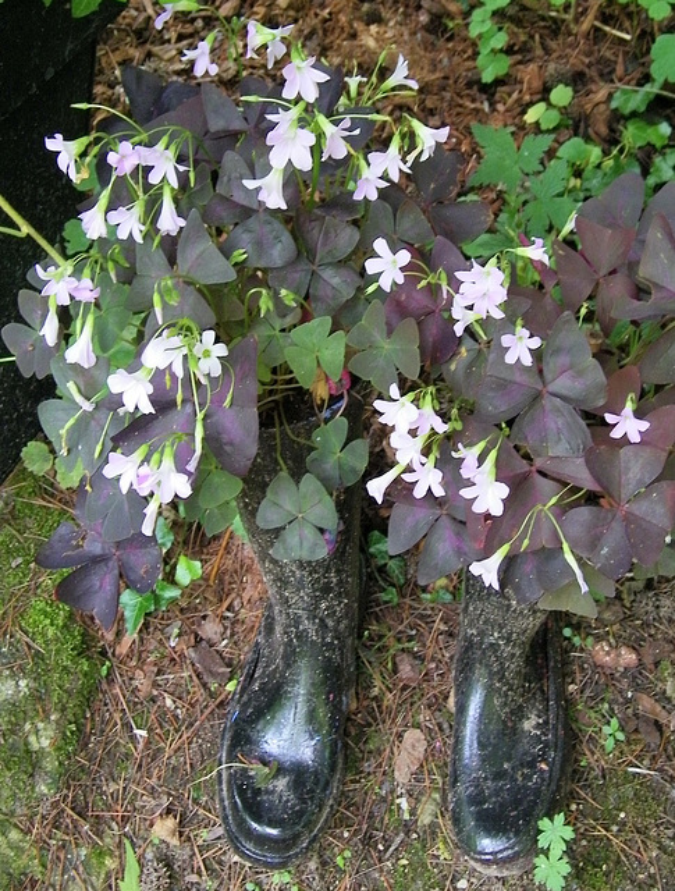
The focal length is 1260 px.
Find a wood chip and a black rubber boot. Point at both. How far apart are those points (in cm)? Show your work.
Wood chip: pixel (409, 755), depth ~ 111.3 cm
Black rubber boot: pixel (290, 681), depth ~ 107.3 cm
Gap in the image plane ~ 12.7 cm
Depth gap = 111.3 - 107.3 = 4.0 cm
Total distance = sqrt(gap in the image plane**2 + depth gap**2) = sqrt(12.7**2 + 4.0**2) = 13.3 cm
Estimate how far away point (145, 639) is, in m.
1.192
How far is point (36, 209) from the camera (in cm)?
116.0
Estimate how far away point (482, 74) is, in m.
1.258
